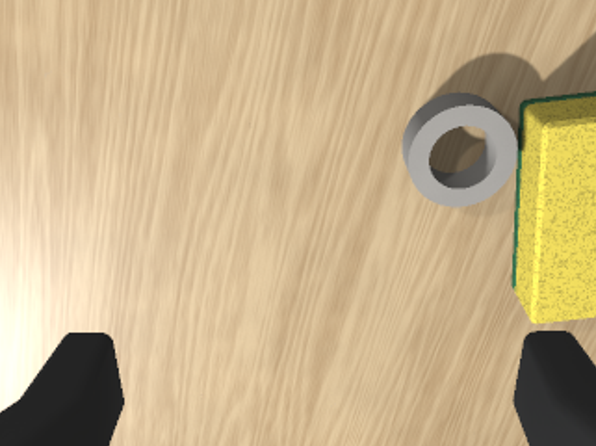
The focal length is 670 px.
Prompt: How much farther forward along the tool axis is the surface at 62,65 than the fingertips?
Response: Something like 21 cm.

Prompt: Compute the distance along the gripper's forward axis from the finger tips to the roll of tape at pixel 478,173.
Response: About 21 cm along the axis.

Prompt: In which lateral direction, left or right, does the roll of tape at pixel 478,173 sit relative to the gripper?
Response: Going by the photo, right.

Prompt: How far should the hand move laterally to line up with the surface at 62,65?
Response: 12 cm left, roughly.

